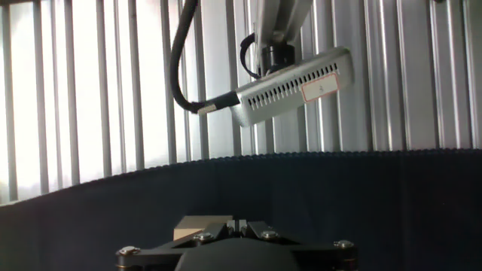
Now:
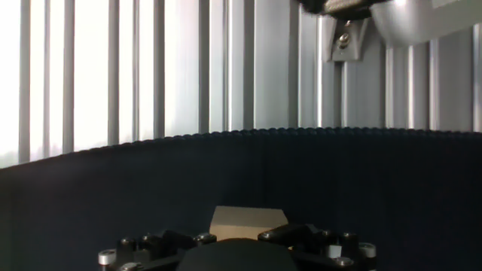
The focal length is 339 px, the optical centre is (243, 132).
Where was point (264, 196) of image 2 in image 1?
[219, 207]
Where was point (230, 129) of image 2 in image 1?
[191, 159]
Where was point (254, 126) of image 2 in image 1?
[209, 156]
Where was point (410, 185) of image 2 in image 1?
[324, 193]
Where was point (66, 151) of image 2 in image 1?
[74, 183]
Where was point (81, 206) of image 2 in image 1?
[87, 221]
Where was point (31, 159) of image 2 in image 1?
[49, 189]
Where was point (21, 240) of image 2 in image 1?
[45, 248]
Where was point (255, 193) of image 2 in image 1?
[212, 204]
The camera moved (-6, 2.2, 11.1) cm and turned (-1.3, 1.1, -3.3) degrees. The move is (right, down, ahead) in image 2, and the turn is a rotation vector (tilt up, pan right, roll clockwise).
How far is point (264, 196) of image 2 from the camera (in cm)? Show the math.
Same point in image 1: (219, 207)
Lens distortion: small
Without the rotation = (219, 207) rotated by (1.3, -1.1, 3.3) degrees = (209, 197)
Shift in x = 209 - 264 = -55 px
Pixels from centre = 209 - 243 = -34 px
Depth = (focal length · move right - pixels from centre · move ahead) / shift = (339 · (-6) - (-34) · 11.1) / (-55) = (-2034 - (-377.4)) / (-55) = -1656.6 / (-55) = 30.1 cm
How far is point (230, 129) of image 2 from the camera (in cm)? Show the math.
Same point in image 1: (191, 159)
Lens distortion: small
Without the rotation = (191, 159) rotated by (1.3, -1.1, 3.3) degrees = (183, 148)
Shift in x = 183 - 230 = -47 px
Pixels from centre = 183 - 243 = -60 px
Depth = (focal length · move right - pixels from centre · move ahead) / shift = (339 · (-6) - (-60) · 11.1) / (-47) = (-2034 - (-666)) / (-47) = -1368 / (-47) = 29.1 cm
